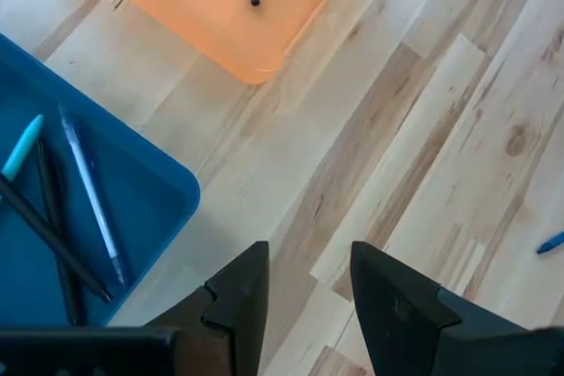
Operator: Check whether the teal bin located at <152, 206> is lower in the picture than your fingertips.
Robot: no
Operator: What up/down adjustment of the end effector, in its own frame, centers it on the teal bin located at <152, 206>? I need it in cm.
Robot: 4.4 cm down
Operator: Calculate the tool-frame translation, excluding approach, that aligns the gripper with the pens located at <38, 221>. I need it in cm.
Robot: 18.3 cm left, then 4.3 cm down
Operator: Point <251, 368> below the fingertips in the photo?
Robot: yes
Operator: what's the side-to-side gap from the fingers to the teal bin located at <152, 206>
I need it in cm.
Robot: 11.4 cm left
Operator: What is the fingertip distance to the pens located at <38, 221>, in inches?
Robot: 8.9 in
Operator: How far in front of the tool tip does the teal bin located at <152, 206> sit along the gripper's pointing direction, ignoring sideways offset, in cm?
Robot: 15.9 cm
